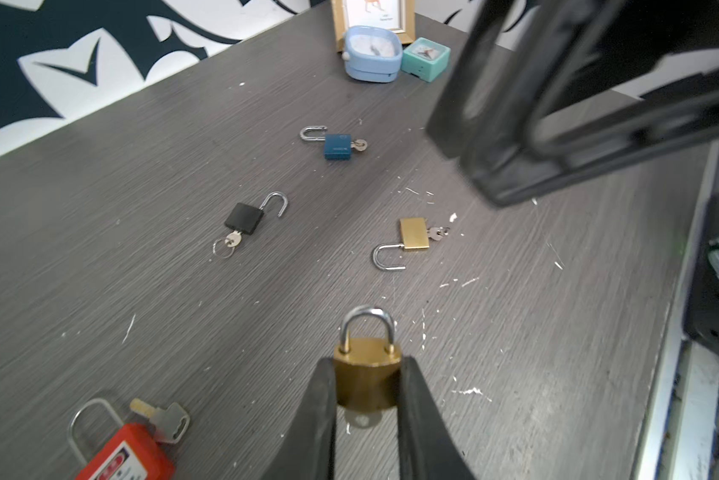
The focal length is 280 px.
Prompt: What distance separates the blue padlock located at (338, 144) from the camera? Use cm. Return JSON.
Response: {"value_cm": 37.4}

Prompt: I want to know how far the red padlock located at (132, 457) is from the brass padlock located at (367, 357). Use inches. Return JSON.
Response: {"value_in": 9.0}

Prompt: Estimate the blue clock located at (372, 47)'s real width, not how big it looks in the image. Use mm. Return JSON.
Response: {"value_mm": 91}

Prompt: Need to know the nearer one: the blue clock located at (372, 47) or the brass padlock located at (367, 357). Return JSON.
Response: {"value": "brass padlock"}

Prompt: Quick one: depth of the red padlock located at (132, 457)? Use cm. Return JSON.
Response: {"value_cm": 19.7}

